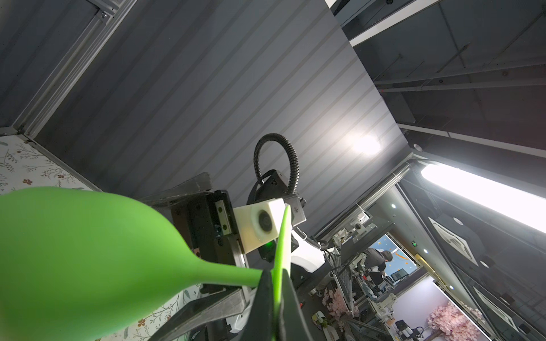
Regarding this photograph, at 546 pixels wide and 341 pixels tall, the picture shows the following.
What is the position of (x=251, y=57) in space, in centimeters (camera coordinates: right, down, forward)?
(-6.9, -34.3, 61.8)

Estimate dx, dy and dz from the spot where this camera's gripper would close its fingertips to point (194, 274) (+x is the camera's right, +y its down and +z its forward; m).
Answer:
(-0.043, 0.003, 0.012)

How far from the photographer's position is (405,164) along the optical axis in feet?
2.591

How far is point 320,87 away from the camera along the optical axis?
0.668 m

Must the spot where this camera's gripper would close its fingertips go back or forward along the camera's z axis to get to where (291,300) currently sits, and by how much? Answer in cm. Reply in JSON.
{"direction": "back", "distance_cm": 2.3}

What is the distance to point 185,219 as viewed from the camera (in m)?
0.222

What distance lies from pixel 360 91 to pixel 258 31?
394mm

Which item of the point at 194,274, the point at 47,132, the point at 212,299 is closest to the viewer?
the point at 194,274

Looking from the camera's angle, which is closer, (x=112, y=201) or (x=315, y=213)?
(x=112, y=201)

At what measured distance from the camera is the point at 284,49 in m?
0.621

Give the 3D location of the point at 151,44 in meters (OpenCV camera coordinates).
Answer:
(-0.371, -0.359, 0.580)

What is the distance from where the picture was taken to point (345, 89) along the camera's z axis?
26.77 inches

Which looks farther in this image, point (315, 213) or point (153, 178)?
point (315, 213)

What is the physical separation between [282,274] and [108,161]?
2.720 ft

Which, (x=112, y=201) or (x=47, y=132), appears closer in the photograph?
(x=112, y=201)

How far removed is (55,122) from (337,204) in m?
1.042

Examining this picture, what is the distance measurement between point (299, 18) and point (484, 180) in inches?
27.54

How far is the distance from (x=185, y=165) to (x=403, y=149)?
0.859 m

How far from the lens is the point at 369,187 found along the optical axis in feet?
2.679

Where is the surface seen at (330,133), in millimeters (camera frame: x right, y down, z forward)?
(218, -130, 723)

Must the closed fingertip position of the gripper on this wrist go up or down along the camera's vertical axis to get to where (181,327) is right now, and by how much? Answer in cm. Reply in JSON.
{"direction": "down", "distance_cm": 6.0}

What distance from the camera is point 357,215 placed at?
0.822m

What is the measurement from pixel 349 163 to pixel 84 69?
93.9 centimetres

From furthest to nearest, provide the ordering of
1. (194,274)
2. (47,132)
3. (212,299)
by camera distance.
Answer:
(47,132), (212,299), (194,274)

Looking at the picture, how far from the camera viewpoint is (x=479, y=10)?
6.442 feet

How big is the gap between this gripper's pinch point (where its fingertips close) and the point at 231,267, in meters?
0.027

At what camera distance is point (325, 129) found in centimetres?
71.6
